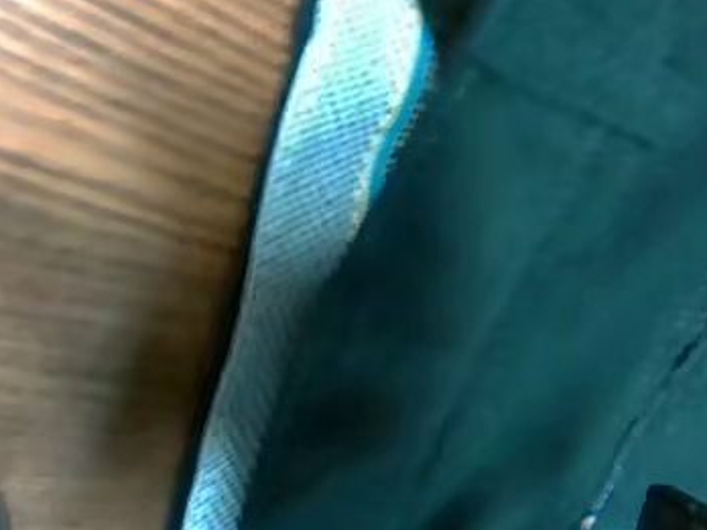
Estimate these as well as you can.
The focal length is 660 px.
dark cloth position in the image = (626, 283)
